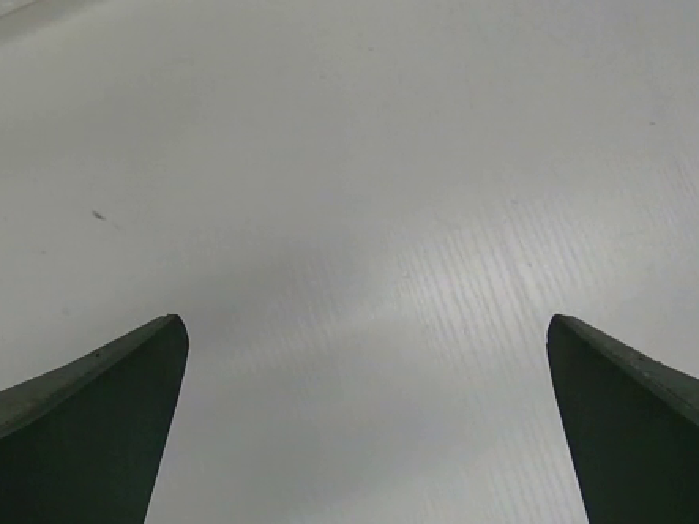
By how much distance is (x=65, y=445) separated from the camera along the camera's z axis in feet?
0.307

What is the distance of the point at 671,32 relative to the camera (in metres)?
0.327

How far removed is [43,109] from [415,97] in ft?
0.640

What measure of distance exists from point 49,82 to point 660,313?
1.120 feet

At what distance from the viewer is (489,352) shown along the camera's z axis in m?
0.315

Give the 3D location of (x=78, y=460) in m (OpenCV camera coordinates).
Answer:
(-0.043, 0.031, 0.097)

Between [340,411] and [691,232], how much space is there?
206 mm

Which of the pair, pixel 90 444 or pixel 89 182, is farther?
pixel 89 182

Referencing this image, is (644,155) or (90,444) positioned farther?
(644,155)

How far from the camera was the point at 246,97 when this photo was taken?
1.067 feet

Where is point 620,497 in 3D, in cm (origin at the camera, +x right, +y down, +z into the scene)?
(4.7, 4.1, 10.6)

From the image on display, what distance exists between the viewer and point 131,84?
326mm

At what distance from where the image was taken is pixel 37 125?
324 millimetres

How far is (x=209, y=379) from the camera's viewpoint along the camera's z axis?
12.41 inches

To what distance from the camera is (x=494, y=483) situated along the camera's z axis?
0.310 metres

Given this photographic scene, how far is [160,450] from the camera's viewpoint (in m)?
0.134

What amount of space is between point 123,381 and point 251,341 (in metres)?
0.202

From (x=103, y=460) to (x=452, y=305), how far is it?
230 millimetres

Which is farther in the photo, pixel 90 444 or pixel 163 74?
pixel 163 74

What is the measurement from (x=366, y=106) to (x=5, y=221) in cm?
19.6

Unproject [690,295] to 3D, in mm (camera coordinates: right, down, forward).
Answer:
(176, 18, 316)
